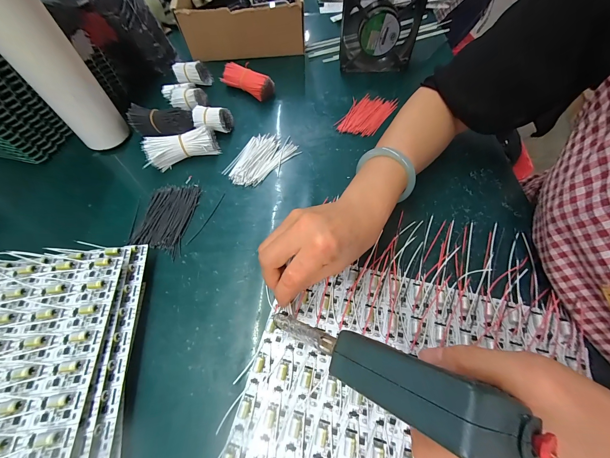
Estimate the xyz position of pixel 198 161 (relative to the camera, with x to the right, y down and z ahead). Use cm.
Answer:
(-15.2, -9.6, 36.9)

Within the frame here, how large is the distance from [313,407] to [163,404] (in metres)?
0.130

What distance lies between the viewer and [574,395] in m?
0.125

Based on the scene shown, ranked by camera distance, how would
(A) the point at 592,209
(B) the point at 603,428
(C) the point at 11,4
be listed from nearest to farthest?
(B) the point at 603,428
(A) the point at 592,209
(C) the point at 11,4

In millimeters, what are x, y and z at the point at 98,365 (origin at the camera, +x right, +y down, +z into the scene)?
(-170, 113, 214)

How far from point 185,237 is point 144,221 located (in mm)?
55

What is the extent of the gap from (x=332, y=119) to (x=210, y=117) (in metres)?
0.181

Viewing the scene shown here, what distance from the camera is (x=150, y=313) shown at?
26.1 centimetres

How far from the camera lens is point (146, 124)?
0.366 metres

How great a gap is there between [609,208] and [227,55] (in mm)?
553

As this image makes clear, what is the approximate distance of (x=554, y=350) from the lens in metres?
0.237

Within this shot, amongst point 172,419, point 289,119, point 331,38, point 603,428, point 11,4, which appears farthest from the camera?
point 331,38

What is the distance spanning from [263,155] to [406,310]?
0.880 feet

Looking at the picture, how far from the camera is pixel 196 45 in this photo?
452mm

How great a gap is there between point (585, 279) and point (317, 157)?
0.987 ft

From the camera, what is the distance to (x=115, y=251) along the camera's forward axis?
0.858ft

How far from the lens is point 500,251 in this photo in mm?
283

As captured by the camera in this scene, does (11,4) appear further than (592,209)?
Yes

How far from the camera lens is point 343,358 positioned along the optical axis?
0.486 feet

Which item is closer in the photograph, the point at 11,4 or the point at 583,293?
the point at 583,293

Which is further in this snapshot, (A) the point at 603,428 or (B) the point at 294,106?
(B) the point at 294,106

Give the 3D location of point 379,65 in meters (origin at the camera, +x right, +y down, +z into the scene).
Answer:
(0.131, -0.287, 0.454)

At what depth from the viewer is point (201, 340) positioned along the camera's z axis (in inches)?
9.85
